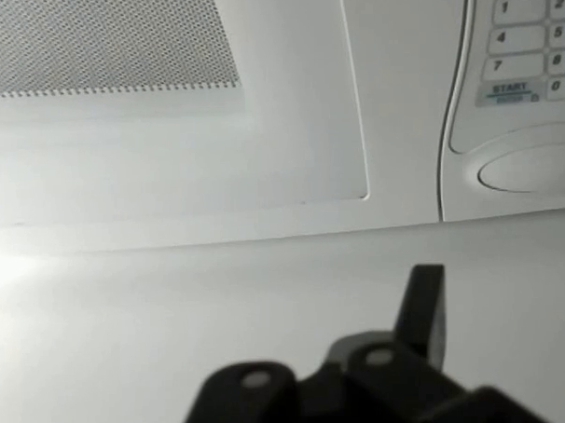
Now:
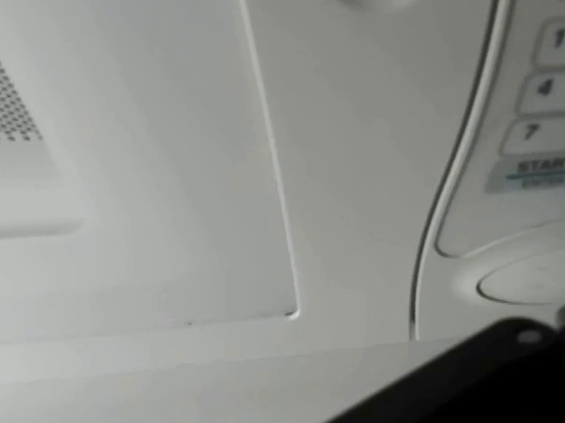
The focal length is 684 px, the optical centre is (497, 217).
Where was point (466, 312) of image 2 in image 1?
[473, 198]
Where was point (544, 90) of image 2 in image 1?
[501, 39]
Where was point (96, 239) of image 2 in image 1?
[257, 139]
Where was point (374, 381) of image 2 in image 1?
[418, 255]
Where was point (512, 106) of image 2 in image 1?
[484, 49]
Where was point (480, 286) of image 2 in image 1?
[480, 175]
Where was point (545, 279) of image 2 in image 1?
[521, 171]
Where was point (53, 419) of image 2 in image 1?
[218, 276]
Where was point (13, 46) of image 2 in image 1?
[231, 21]
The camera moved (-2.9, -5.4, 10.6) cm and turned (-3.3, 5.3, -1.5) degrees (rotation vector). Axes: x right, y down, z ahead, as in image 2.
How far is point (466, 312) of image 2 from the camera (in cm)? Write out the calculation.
Same point in image 1: (473, 198)
Lens distortion: small
With the camera's turn undone = (473, 198) rotated by (3.3, -5.3, 1.5) degrees = (410, 157)
Shift in y = 157 − 312 = -155 px
Pixels from centre = 157 − 217 = -60 px
Depth = (focal length × move down − pixels from centre × move ahead) / shift = (684 × (-5.4) − (-60) × 10.6) / (-155) = (-3693.6 − (-636)) / (-155) = -3057.6 / (-155) = 19.7 cm
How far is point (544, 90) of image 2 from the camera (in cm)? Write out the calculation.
Same point in image 1: (501, 39)
Lens distortion: small
With the camera's turn undone = (501, 39) rotated by (3.3, -5.3, 1.5) degrees = (442, -5)
Shift in x = 442 − 544 = -102 px
Pixels from centre = 442 − 497 = -55 px
Depth = (focal length × move right − pixels from centre × move ahead) / shift = (684 × (-2.9) − (-55) × 10.6) / (-102) = (-1983.6 − (-583)) / (-102) = -1400.6 / (-102) = 13.7 cm
